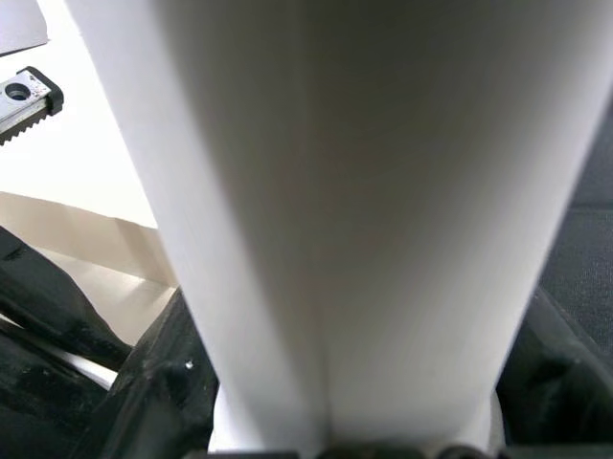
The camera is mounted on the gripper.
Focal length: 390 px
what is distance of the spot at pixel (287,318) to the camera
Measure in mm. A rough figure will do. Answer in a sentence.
That's 60 millimeters.
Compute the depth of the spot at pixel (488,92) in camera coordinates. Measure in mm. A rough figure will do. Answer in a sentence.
The camera is 42 millimeters from the spot at pixel (488,92).
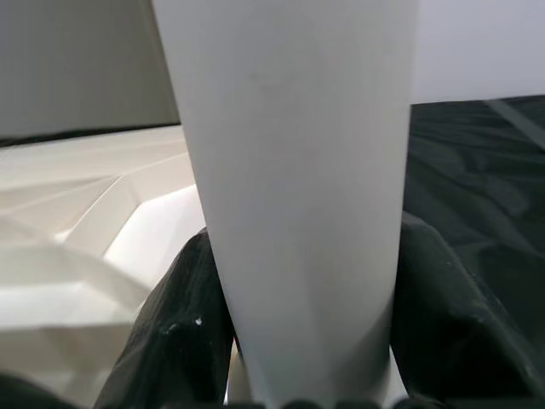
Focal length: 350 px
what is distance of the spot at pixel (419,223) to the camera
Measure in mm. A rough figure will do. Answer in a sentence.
That's 72 millimeters.
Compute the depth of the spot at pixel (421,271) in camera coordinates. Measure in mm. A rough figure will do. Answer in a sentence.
The camera is 62 millimeters from the spot at pixel (421,271).
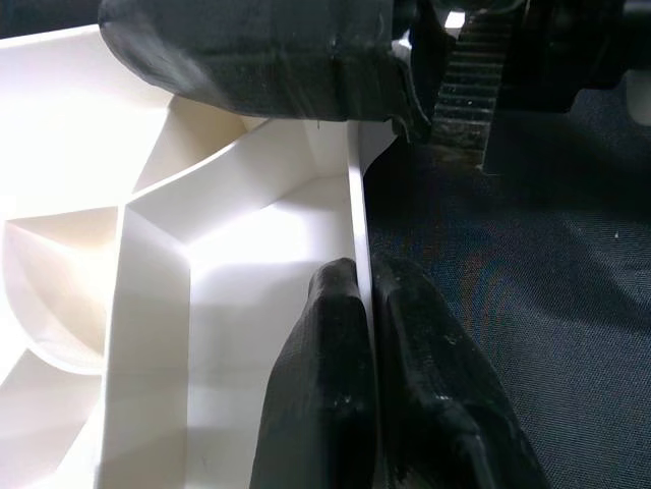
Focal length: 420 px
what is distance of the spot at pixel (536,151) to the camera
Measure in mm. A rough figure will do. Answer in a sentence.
That's 162 millimeters.
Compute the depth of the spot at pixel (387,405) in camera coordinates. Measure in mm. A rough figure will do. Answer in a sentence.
The camera is 67 millimeters from the spot at pixel (387,405).
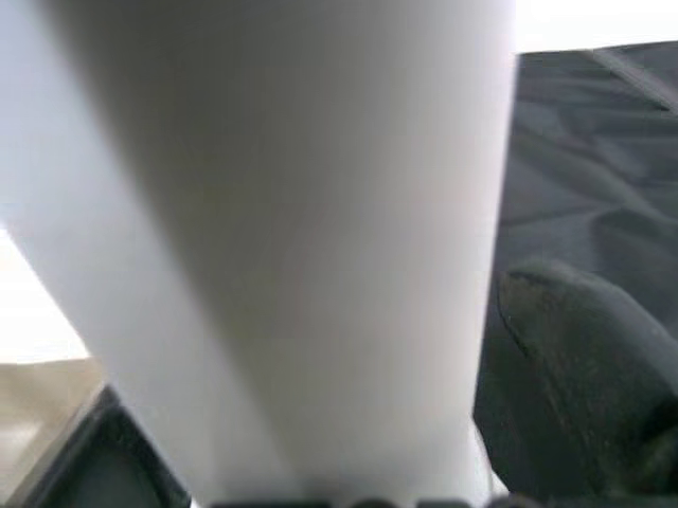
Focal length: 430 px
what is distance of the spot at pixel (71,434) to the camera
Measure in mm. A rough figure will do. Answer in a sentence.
That's 73 millimeters.
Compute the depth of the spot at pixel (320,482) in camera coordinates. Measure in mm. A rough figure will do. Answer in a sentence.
The camera is 71 millimeters from the spot at pixel (320,482).
